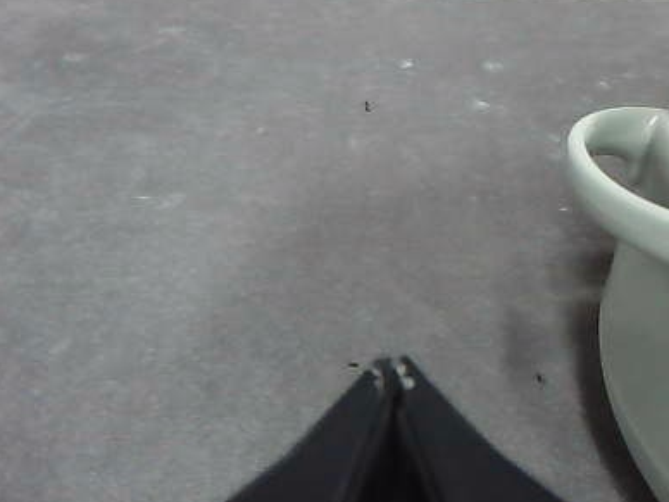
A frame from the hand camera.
1. At what distance from the camera does the spot at pixel <26, 464> appear? Tell me briefly.
The depth is 27.4 centimeters.
2. How much farther away does the spot at pixel <450, 35> sit than the spot at pixel <280, 473>? Tell me briefly.
Around 53.1 centimeters, I think.
3. How much farther into the scene does the spot at pixel <16, 76> lie than the spot at pixel <431, 157>? Tell me briefly.
Something like 8.9 centimeters.
4. I need to know which is nearer the camera, the spot at pixel <52, 249> or the spot at pixel <104, 356>. Tell me briefly.
The spot at pixel <104, 356> is nearer.
